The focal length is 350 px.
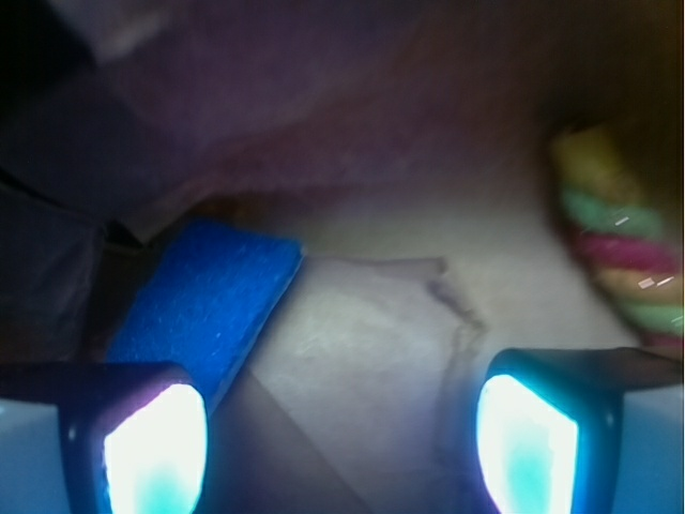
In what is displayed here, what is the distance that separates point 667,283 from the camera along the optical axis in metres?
0.08

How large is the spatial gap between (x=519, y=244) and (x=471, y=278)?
17 millimetres

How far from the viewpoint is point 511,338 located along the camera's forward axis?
0.09 m

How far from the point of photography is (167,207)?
0.10 meters

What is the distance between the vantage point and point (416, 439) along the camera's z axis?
0.292 feet

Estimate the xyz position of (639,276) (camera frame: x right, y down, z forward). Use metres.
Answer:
(0.079, 0.004, 0.083)

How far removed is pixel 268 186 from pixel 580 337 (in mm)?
96

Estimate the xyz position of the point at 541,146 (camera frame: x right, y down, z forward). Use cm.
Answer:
(6.0, -3.2, 9.5)

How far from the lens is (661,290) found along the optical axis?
8.0cm

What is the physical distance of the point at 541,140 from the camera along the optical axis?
9.5cm

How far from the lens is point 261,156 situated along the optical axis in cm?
10.3

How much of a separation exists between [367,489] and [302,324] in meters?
0.05

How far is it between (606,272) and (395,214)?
2.27 inches

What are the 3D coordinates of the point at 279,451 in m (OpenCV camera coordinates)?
(-0.012, 0.051, 0.093)

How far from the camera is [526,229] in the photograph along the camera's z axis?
0.10 m

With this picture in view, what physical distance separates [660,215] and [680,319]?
0.088 ft

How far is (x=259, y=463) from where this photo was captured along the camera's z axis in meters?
0.09

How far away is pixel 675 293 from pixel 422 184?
70 millimetres
